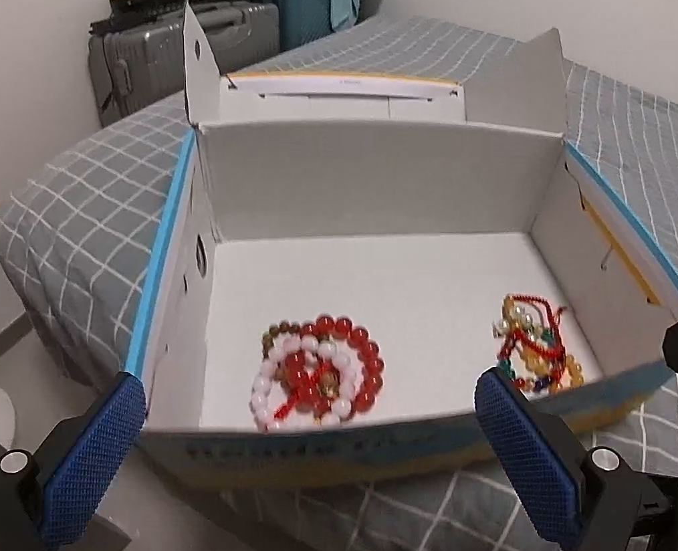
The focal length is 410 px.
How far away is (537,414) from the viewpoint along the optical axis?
3.41 inches

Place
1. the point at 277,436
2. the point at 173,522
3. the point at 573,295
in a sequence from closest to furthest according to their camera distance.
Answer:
1. the point at 277,436
2. the point at 573,295
3. the point at 173,522

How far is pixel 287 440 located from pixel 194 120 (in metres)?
0.255

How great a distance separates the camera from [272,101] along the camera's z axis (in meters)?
0.498

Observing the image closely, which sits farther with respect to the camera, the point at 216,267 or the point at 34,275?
the point at 34,275

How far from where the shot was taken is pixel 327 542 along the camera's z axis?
0.272m

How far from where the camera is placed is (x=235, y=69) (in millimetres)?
876

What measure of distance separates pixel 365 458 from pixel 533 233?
12.64 inches

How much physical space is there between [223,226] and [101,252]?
130 millimetres

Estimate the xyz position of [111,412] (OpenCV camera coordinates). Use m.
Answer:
(-0.055, 0.034, 0.085)

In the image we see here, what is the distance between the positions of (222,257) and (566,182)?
326 mm

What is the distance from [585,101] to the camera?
2.859 ft

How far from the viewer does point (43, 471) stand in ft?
0.194

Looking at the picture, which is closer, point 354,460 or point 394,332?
point 354,460

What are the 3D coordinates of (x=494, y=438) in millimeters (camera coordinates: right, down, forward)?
(43, 44, 100)

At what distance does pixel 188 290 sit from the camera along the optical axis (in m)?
0.253

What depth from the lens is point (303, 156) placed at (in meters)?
0.317

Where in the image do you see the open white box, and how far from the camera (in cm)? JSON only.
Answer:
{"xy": [379, 200], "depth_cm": 36.1}

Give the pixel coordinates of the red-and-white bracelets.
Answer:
[320,372]
